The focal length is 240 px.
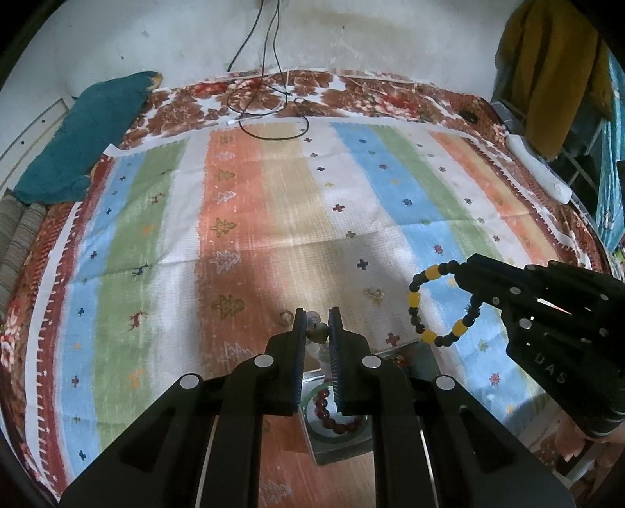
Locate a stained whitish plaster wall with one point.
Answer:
(175, 35)

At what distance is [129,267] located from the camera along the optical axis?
0.954 feet

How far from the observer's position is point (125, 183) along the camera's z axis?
40.0cm

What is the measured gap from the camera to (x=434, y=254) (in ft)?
1.18

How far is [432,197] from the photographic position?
1.470 ft

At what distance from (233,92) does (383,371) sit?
87.7cm

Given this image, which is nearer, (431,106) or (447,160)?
(447,160)

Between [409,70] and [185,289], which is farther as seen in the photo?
[409,70]

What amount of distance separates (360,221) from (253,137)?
1.116 feet

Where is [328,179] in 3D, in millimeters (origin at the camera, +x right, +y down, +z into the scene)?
(23, -150, 441)

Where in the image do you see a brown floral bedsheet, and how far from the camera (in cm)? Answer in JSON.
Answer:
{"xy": [351, 91], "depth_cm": 70.8}

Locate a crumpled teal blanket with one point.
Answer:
[81, 136]

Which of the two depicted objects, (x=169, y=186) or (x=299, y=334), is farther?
(x=169, y=186)

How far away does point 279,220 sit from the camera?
372 millimetres

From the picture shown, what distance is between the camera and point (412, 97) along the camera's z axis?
745mm

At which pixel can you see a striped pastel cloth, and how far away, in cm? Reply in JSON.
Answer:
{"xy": [273, 203], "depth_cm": 39.1}

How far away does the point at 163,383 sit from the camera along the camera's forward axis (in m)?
0.21

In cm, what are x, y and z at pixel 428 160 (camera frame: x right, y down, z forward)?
(29.5, -25.6, 54.6)

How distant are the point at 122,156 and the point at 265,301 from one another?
1.972 feet

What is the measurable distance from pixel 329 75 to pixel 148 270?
0.88 metres

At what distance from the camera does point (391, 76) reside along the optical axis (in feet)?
2.56
